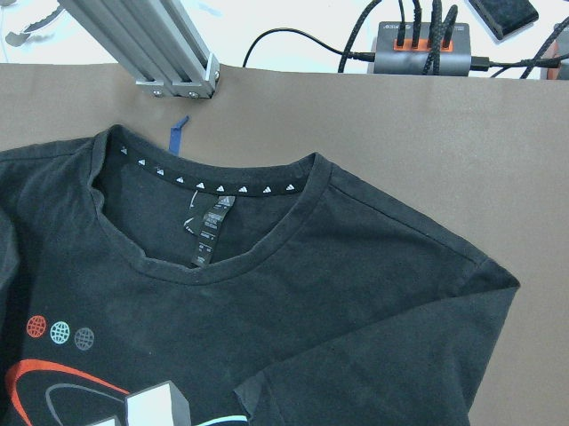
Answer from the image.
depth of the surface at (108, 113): 14.7 in.
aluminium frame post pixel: (161, 45)
